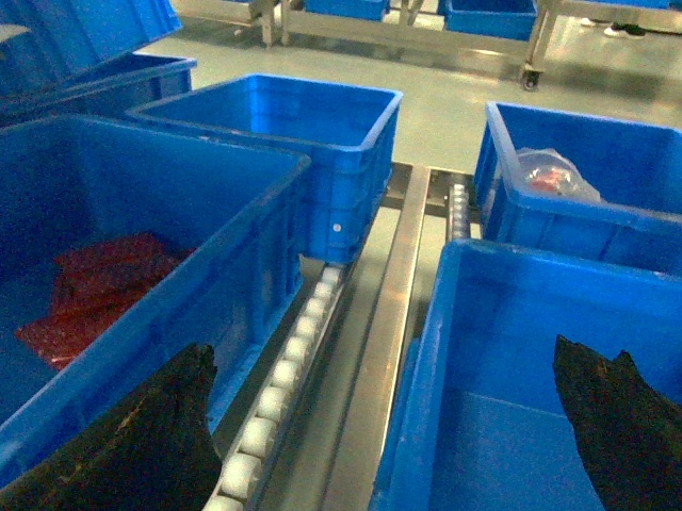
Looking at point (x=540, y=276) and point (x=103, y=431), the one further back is point (x=540, y=276).
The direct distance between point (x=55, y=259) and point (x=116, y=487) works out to 21.1 inches.
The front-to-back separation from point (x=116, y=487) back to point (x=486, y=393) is 13.4 inches.
